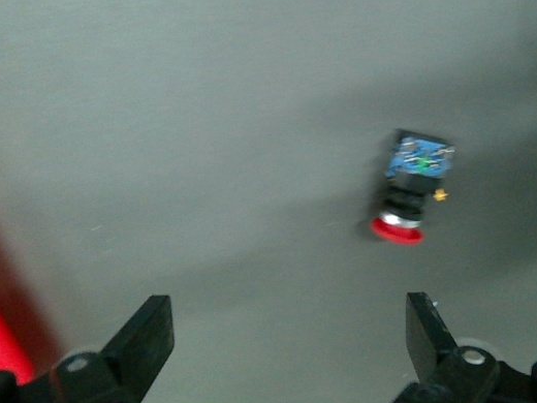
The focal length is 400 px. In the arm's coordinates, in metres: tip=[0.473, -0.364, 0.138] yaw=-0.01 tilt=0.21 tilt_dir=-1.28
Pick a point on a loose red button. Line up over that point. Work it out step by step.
Loose red button: pixel (408, 193)
Where the gripper would land: (289, 195)
Error right in the picture ~ 0.084 m
Error up in the picture ~ 0.007 m
Picture right, in the arm's axes = (cos(yaw), sin(yaw)) = (cos(-0.01), sin(-0.01)) = (1.000, -0.010)
Picture up, in the arm's axes = (-sin(yaw), cos(yaw)) = (0.010, 1.000)
Move = error right * picture right + error up * picture up = 0.084 * (1.000, -0.010) + 0.007 * (0.010, 1.000) = (0.084, 0.006) m
New position = tip + move = (0.473, -0.364) + (0.084, 0.006) = (0.557, -0.358) m
Length of the move = sqrt(0.084**2 + 0.006**2) = 0.084 m
Lined up already (within 0.02 m)? 0.084 >= 0.02, so no
